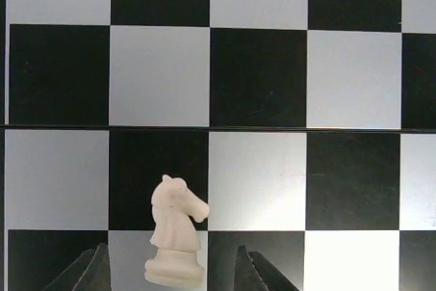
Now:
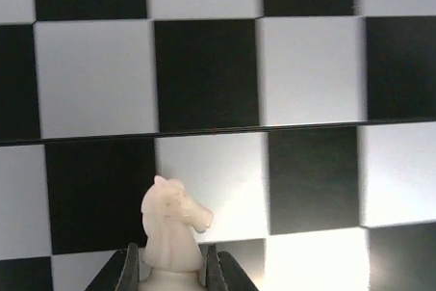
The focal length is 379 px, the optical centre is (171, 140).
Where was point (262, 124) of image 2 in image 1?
[303, 126]
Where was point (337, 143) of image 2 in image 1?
[374, 147]
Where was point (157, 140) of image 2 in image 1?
[209, 133]
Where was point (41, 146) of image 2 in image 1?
[107, 132]
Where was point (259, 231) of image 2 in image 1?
[299, 224]
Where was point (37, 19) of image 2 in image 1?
[112, 23]
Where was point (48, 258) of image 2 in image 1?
[105, 232]
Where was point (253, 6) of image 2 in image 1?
[301, 19]
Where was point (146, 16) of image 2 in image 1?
[206, 25]
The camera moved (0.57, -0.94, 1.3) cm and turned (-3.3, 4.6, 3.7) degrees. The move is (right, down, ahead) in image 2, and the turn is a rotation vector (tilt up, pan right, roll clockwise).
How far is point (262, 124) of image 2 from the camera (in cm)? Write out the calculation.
Same point in image 1: (303, 126)
Lens distortion: small
Without the rotation = (303, 126) rotated by (3.3, -4.6, -3.7) degrees = (268, 97)
Disparity in y = 97 - 124 = -27 px
Pixels from centre = 97 - 140 = -43 px
Depth = (focal length · move down - pixels from centre · move ahead) / disparity = (379 · (-0.94) - (-43) · 1.3) / (-27) = (-356.26 - (-55.9)) / (-27) = -300.36 / (-27) = 11.1 cm
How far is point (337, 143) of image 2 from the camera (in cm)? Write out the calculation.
Same point in image 1: (374, 147)
Lens distortion: small
Without the rotation = (374, 147) rotated by (3.3, -4.6, -3.7) degrees = (336, 114)
Disparity in y = 114 - 143 = -29 px
Pixels from centre = 114 - 140 = -26 px
Depth = (focal length · move down - pixels from centre · move ahead) / disparity = (379 · (-0.94) - (-26) · 1.3) / (-29) = (-356.26 - (-33.8)) / (-29) = -322.46 / (-29) = 11.1 cm
